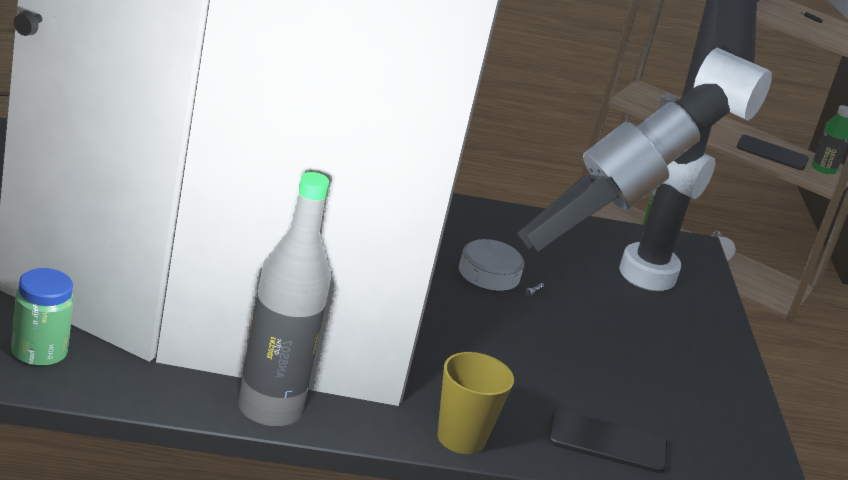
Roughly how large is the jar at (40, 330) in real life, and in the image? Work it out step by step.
Real size ≈ 11.1 cm
Edges: (37, 365), (47, 268)
Size in pixels = √((47 − 37)² + (365 − 268)²) = 98 px
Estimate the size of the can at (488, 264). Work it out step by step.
Real size ≈ 8.4 cm
Edges: (461, 257), (521, 273)
Size in pixels = √((521 − 461)² + (273 − 257)²) = 62 px
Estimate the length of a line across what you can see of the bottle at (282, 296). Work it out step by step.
Real size ≈ 7.3 cm
Edges: (258, 292), (324, 305)
Size in pixels = √((324 − 258)² + (305 − 292)²) = 67 px
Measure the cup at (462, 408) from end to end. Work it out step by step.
Real size ≈ 11.5 cm
Edges: (445, 446), (487, 355)
Size in pixels = √((487 − 445)² + (446 − 355)²) = 100 px
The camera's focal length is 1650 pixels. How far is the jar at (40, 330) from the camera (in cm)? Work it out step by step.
Depth = focal length × real size / size in pixels = 1650 × 11.1 / 98 = 186.9 cm
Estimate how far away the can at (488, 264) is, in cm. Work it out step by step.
Depth = focal length × real size / size in pixels = 1650 × 8.4 / 62 = 223.5 cm
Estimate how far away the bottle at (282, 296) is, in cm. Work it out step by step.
Depth = focal length × real size / size in pixels = 1650 × 7.3 / 67 = 179.8 cm
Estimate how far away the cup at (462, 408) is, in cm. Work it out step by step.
Depth = focal length × real size / size in pixels = 1650 × 11.5 / 100 = 189.8 cm
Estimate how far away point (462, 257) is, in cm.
221.9
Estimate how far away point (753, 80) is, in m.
1.87
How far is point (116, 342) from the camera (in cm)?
192.3
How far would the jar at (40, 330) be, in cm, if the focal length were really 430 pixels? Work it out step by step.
Depth = focal length × real size / size in pixels = 430 × 11.1 / 98 = 48.7 cm
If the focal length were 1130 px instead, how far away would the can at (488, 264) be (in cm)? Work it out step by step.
Depth = focal length × real size / size in pixels = 1130 × 8.4 / 62 = 153.1 cm
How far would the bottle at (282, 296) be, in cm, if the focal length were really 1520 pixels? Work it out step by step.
Depth = focal length × real size / size in pixels = 1520 × 7.3 / 67 = 165.6 cm
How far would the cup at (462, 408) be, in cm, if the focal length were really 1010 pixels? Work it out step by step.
Depth = focal length × real size / size in pixels = 1010 × 11.5 / 100 = 116.2 cm
